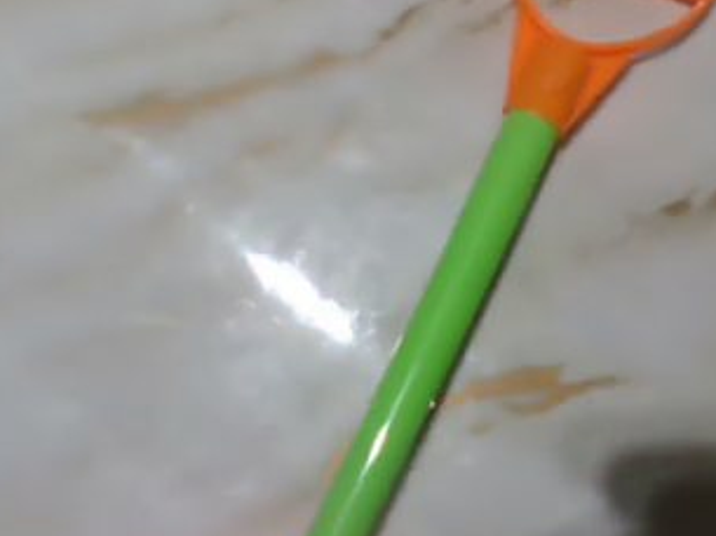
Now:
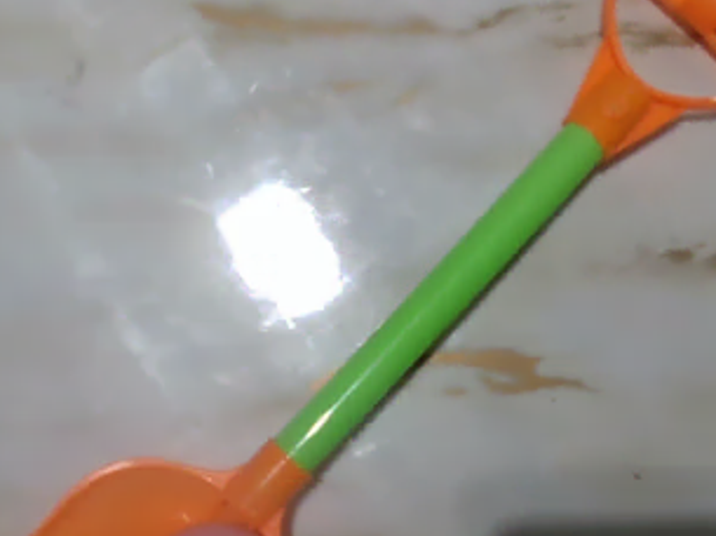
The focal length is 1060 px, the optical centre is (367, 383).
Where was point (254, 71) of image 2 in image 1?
[167, 161]
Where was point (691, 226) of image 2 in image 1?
[677, 173]
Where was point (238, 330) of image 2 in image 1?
[237, 431]
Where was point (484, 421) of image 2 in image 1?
[522, 449]
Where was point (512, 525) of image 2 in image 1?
out of view
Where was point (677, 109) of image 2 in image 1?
[622, 56]
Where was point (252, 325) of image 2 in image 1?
[251, 422]
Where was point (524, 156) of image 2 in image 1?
[475, 157]
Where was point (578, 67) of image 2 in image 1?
[501, 46]
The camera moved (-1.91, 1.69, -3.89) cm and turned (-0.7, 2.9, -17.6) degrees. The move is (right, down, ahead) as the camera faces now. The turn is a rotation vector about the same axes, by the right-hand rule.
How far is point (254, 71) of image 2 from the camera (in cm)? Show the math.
Same point in image 1: (167, 161)
Lens distortion: small
Without the rotation = (167, 161) rotated by (0.7, -2.9, 17.6) degrees = (191, 87)
Shift in x = 191 - 254 = -63 px
Pixels from centre = 191 - 367 = -176 px
Depth = (focal length * move right - pixels from centre * move ahead) / shift = (1060 * (-1.91) - (-176) * (-3.89)) / (-63) = (-2024.6 - 684.64) / (-63) = -2709.24 / (-63) = 43.0 cm
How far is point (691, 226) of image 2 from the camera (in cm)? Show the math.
Same point in image 1: (677, 173)
Lens distortion: small
Without the rotation = (677, 173) rotated by (0.7, -2.9, 17.6) degrees = (671, 257)
Shift in y = 257 - 226 = 31 px
Pixels from centre = 257 - 383 = -126 px
Depth = (focal length * move down - pixels from centre * move ahead) / shift = (1060 * 1.69 - (-126) * (-3.89)) / 31 = (1791.4 - 490.14) / 31 = 1301.26 / 31 = 42.0 cm
